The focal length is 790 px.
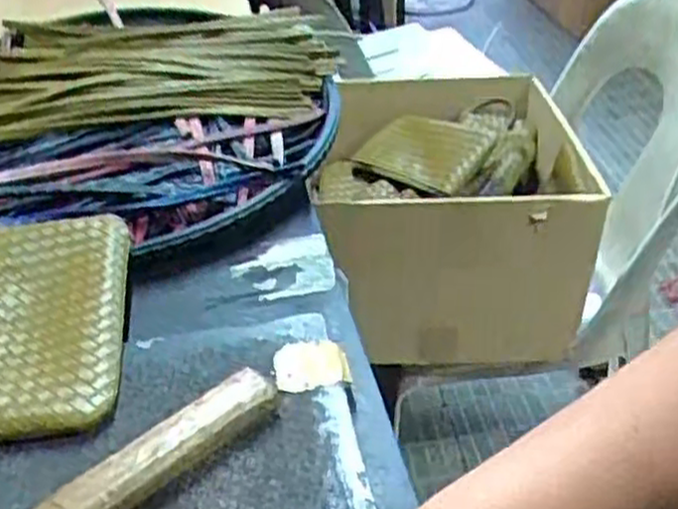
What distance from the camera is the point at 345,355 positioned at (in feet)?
1.75

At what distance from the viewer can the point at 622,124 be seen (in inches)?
77.26

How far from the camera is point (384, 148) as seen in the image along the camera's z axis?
1140 mm

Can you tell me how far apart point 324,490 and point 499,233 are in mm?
485

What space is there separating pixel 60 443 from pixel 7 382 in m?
0.06

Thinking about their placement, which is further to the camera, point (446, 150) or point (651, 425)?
point (446, 150)

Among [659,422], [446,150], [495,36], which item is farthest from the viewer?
[495,36]

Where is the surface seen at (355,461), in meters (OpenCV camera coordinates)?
(0.010, 0.119, 0.456)

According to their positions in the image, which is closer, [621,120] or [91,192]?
[91,192]

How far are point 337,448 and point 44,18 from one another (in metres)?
0.66

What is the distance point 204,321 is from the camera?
584 mm

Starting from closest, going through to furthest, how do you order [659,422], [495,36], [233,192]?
[659,422], [233,192], [495,36]

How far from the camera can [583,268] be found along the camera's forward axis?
2.993 feet

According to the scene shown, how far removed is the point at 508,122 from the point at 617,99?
889mm

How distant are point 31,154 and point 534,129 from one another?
0.70m

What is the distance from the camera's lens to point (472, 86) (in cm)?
109.4

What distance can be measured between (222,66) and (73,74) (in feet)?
0.48

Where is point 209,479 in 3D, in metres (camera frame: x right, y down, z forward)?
(-0.074, 0.129, 0.453)

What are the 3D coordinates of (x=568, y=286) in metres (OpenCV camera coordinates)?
(0.264, 0.037, 0.926)

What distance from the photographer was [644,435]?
0.30 m

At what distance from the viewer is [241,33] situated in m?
0.83

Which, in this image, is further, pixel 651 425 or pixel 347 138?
pixel 347 138

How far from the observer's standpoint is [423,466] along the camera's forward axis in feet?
4.64
